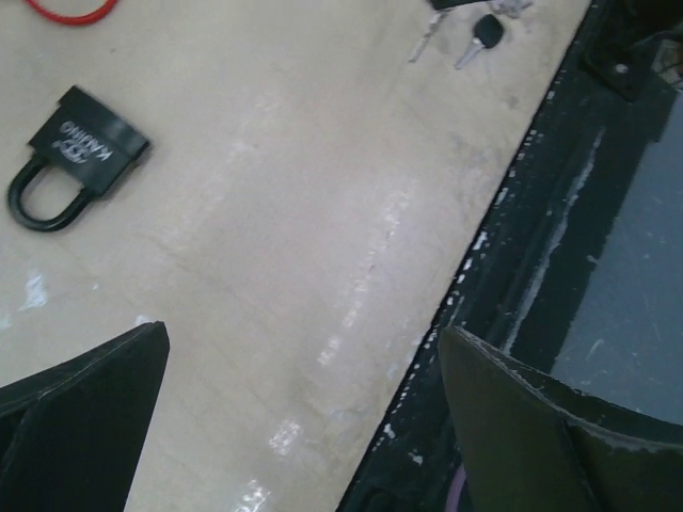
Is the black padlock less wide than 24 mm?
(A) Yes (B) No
(B) No

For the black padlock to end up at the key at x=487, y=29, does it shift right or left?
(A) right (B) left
(A) right

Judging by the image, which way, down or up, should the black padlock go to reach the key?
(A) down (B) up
(B) up

